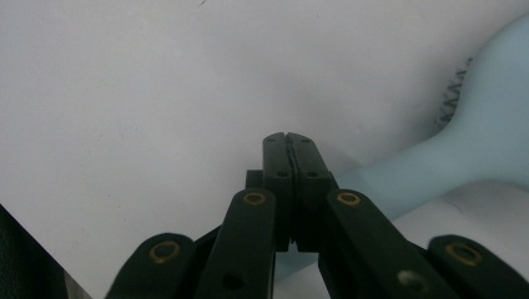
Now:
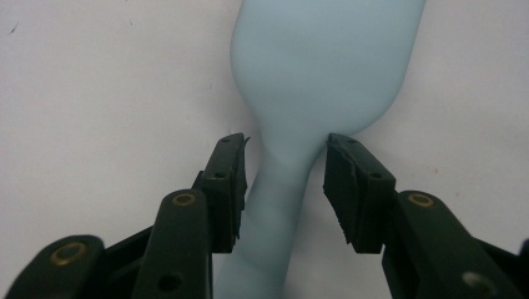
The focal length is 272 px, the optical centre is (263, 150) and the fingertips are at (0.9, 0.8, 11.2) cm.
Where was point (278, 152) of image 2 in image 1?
[471, 193]
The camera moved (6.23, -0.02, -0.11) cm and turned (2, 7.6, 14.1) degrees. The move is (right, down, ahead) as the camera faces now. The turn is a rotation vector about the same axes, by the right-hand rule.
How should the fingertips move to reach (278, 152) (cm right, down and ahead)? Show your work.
Match in image 1: (471, 193)
Lens distortion: small
With the camera's turn undone = (471, 193) rotated by (-2, -7.6, -14.1) degrees = (424, 155)
Parallax in x = 424 − 278 = 146 px
Pixels from centre = 424 − 263 = 161 px
Depth = (focal length × move right − pixels from centre × move ahead) ÷ parallax = (272 × 6.23 − 161 × (-0.11)) ÷ 146 = (1694.56 − (-17.71)) ÷ 146 = 1712.27 ÷ 146 = 11.7 cm
Right of the camera = (x − centre x) × depth ÷ focal length = (278 − 263) × 11.7 ÷ 272 = 0.6 cm
Down from the camera = (y − centre y) × depth ÷ focal length = (152 − 150) × 11.7 ÷ 272 = 0.1 cm
From the fingertips = (right, down, depth) − fingertips = (0.6, 0.1, 11.7) − (0.9, 0.8, 11.2) = (-0.3, -0.7, 0.5) cm
Is that point where the fingertips would close? maybe
